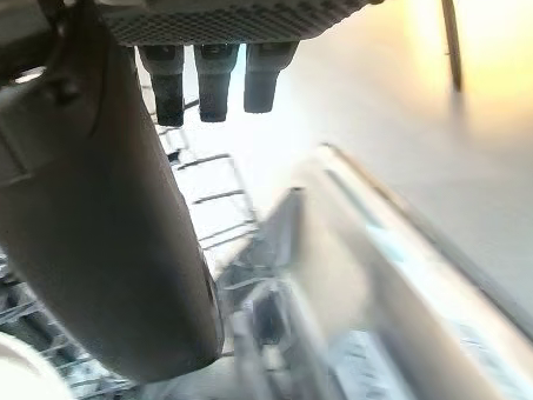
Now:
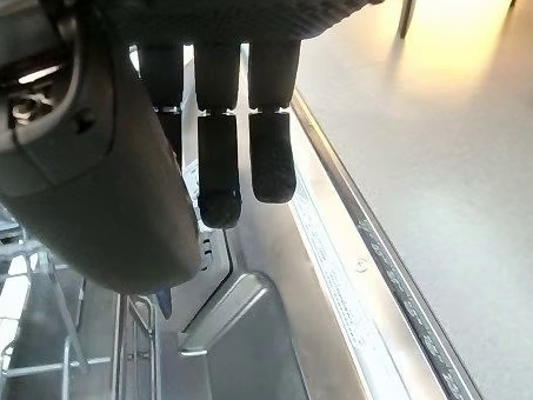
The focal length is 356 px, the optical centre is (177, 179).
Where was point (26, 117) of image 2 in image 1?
moved
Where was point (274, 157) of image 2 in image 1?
moved
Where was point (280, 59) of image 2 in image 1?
on the gripper
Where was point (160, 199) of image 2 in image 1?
on the gripper
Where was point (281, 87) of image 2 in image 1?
moved
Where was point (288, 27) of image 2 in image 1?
on the gripper
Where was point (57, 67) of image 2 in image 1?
moved
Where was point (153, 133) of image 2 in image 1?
on the gripper
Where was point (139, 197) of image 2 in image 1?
on the gripper
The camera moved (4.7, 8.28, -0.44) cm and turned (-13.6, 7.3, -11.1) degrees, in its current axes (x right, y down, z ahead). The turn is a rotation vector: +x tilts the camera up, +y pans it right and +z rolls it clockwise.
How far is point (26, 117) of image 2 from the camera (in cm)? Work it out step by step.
Same point in image 1: it moved, so can't triangulate
Depth ≈ 5.0 cm
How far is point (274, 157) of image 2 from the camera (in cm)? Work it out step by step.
Same point in image 1: it moved, so can't triangulate
Depth ≈ 13.9 cm
